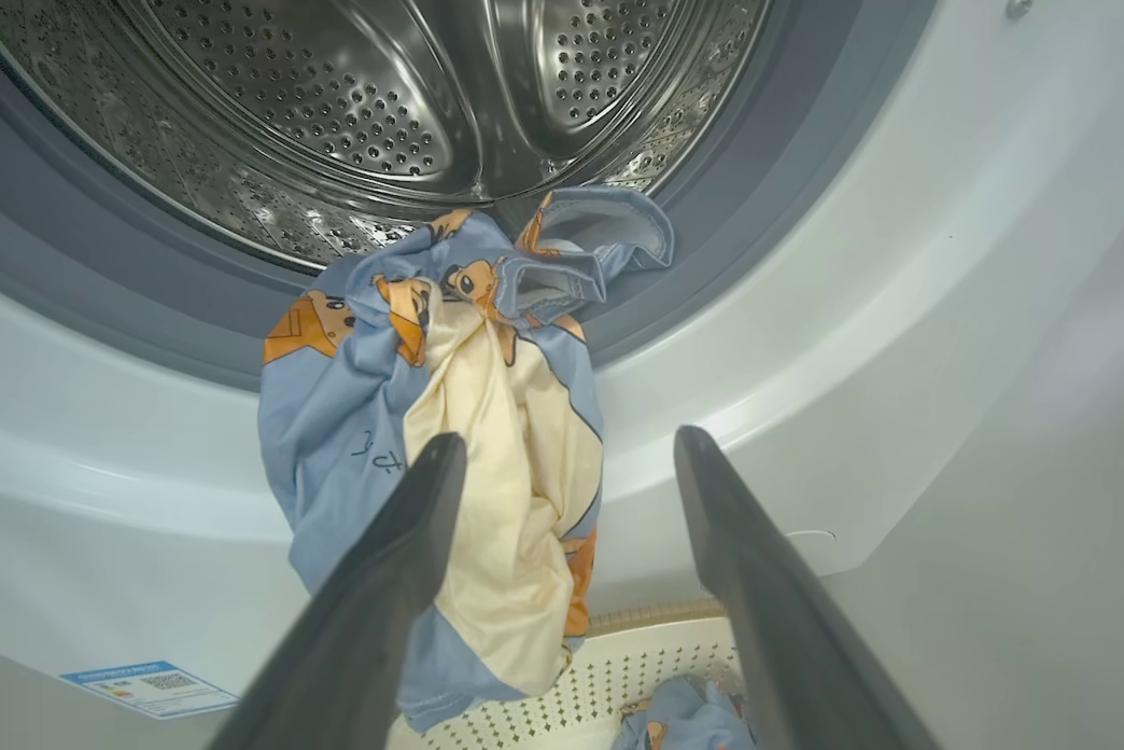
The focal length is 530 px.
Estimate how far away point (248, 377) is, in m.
0.198
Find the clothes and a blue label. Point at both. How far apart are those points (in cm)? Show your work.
Clothes: at (349, 427), depth ~ 18.4 cm
Blue label: at (150, 685), depth ~ 31.3 cm
Difference across the image ~ 26.2 cm
Depth difference = 31.3 - 18.4 = 12.9 cm
Distance = sqrt(difference across the image**2 + depth difference**2) = sqrt(26.2**2 + 12.9**2) = 29.2 cm
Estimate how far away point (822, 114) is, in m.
0.172
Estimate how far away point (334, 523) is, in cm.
18.1
